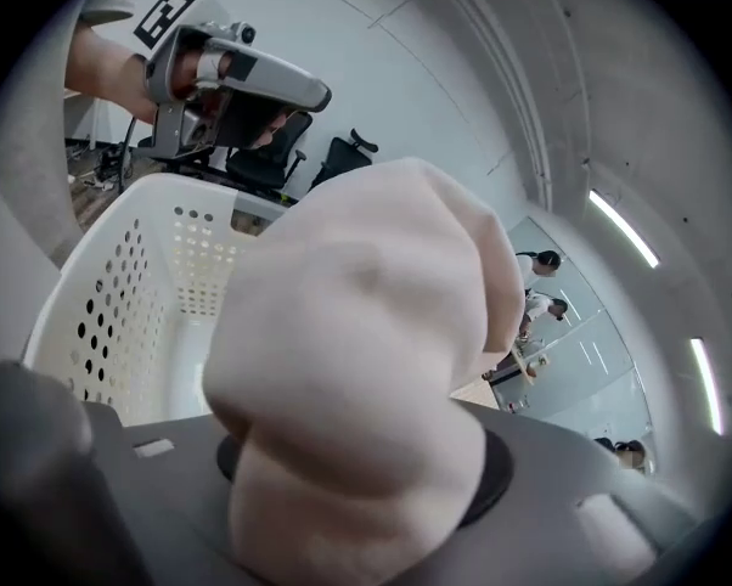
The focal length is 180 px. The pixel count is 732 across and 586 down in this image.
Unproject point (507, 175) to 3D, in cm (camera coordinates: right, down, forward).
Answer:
(226.1, -188.7, 222.6)

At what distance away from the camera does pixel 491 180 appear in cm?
227.9

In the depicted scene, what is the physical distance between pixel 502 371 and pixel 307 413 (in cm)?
361.8

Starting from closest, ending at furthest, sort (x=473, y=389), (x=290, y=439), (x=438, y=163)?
(x=290, y=439), (x=473, y=389), (x=438, y=163)

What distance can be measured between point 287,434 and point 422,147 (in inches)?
102.32

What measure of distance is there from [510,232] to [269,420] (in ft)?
14.069

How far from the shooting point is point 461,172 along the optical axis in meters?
2.124

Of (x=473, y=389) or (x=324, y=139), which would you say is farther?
(x=324, y=139)

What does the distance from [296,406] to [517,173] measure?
3862 mm

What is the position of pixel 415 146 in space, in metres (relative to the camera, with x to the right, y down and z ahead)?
(0.577, -1.715, 1.789)

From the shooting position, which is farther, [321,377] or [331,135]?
[331,135]

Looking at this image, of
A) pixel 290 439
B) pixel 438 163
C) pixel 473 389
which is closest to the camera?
pixel 290 439

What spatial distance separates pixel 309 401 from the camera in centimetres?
10.9

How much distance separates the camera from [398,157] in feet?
6.133

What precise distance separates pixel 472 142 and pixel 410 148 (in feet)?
2.917

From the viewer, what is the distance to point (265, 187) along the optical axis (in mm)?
1187

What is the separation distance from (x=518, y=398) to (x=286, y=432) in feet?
12.149

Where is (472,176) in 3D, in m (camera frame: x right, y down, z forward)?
(1.541, -1.690, 2.203)

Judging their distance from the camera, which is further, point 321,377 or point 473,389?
point 473,389

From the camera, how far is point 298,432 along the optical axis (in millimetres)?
106

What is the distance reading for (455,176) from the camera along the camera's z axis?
2180 mm

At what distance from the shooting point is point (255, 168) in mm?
1165

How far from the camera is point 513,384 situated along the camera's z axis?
2370mm
